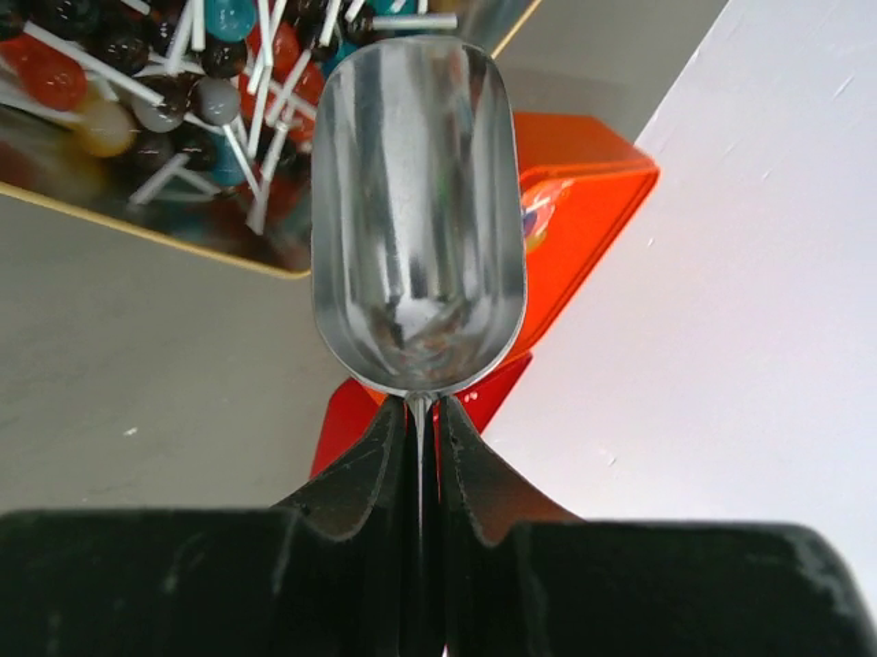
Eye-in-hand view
(1) how big is the shiny metal scoop at <421, 284> lengthwise
Solution: approx. 8.8 cm
(2) i wonder if the shiny metal scoop at <421, 284> is wider than 13 cm
Solution: no
(3) What's the depth to the shiny metal scoop at <421, 284>?
Solution: approx. 13.6 cm
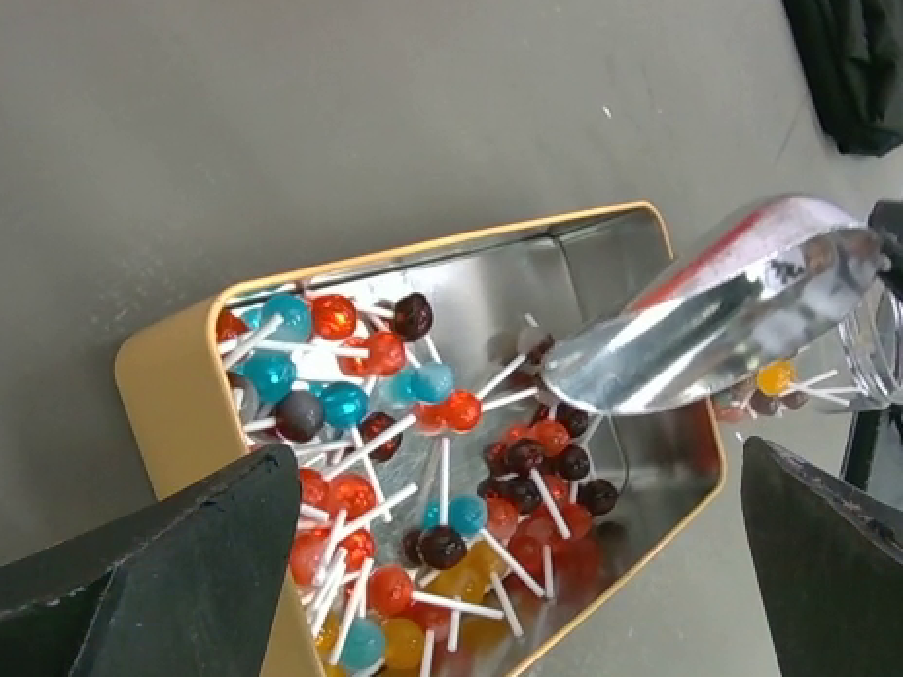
(4) What's the depth to the shiny metal scoop?
Solution: approx. 22.2 cm
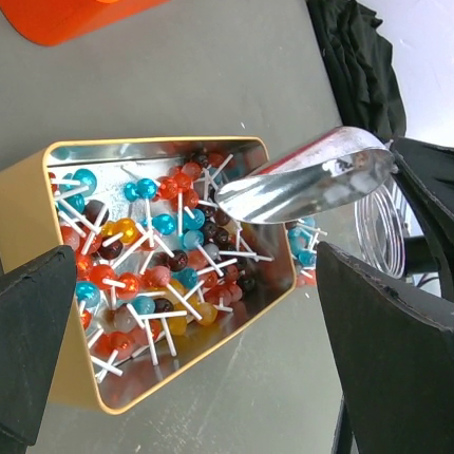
(5) What's the depth to the shiny metal scoop?
Solution: approx. 24.6 cm
